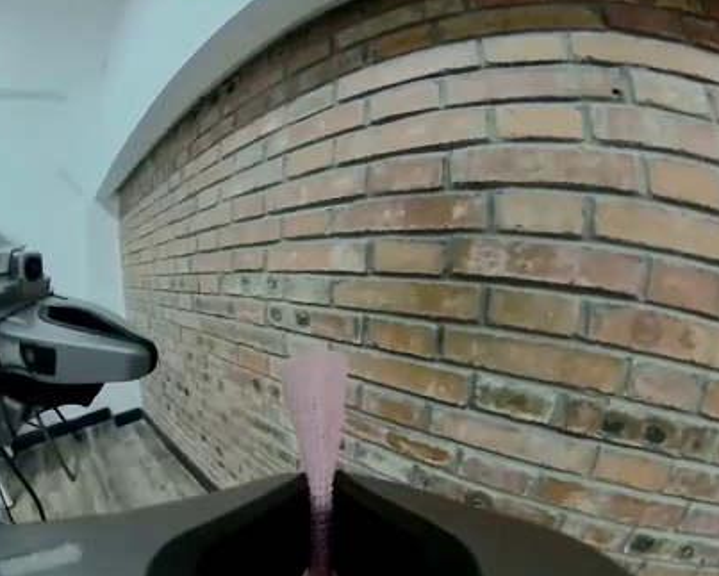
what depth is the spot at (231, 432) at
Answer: approx. 692 mm
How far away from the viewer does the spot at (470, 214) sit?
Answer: approx. 348 mm
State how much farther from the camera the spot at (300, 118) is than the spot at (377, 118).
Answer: approx. 79 mm
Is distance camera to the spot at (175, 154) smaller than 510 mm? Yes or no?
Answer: no
